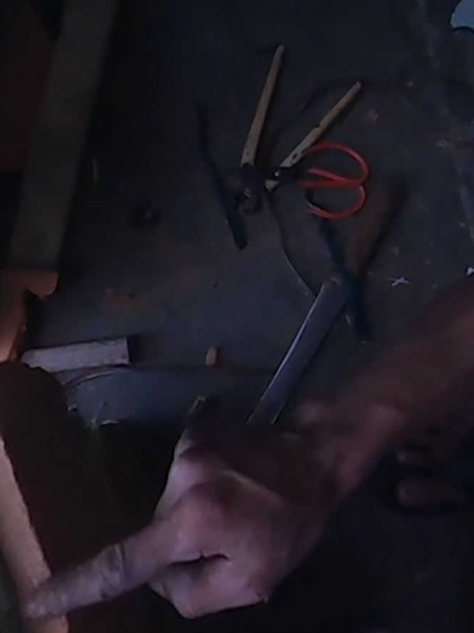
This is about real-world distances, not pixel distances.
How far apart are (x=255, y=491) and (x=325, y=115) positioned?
0.53m

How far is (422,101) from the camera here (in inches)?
27.14

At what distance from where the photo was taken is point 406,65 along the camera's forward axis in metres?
0.72

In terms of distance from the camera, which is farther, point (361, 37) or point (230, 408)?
point (361, 37)

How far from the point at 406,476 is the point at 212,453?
1.208 feet

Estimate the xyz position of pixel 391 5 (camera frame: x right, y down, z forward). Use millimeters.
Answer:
(200, -404, 720)

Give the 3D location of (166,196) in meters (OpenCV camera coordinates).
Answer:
(-0.086, -0.146, 0.690)

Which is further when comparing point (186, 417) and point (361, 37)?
point (361, 37)

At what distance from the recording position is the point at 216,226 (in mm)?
680

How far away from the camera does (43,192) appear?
68.8 cm

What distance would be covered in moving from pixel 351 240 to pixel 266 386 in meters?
0.20

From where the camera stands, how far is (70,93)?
27.58 inches

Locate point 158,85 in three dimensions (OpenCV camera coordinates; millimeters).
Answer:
(-99, -291, 709)

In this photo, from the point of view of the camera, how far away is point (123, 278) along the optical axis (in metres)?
0.68

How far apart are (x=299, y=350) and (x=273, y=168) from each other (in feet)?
0.72

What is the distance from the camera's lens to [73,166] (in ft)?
2.29

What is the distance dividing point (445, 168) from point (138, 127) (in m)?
0.38

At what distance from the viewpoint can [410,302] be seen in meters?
0.66

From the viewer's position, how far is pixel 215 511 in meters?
0.28

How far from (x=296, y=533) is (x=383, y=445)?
6.9cm
